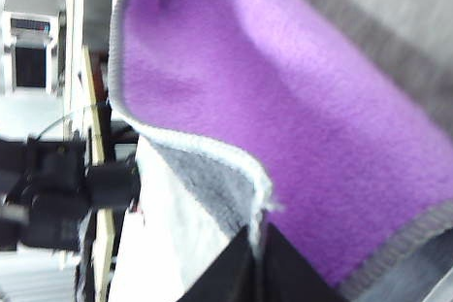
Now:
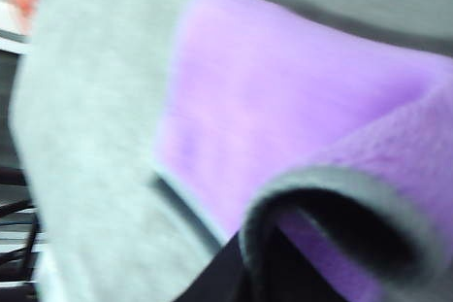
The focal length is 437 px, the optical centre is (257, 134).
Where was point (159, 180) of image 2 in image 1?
hidden
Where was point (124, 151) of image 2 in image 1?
hidden
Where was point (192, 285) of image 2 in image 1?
on the gripper
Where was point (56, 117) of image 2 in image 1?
hidden
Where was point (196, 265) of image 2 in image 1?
[222, 169]
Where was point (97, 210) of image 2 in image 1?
hidden
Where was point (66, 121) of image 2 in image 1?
hidden
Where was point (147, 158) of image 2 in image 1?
hidden
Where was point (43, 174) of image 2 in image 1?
hidden
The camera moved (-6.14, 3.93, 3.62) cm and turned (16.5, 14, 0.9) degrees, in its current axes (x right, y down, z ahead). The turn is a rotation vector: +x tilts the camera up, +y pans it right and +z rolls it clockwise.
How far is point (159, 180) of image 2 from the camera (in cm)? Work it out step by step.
In image 1: hidden, so can't triangulate
Depth ~ 25.4 cm
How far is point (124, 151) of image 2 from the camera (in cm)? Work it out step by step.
In image 1: hidden, so can't triangulate
Depth ~ 33.1 cm
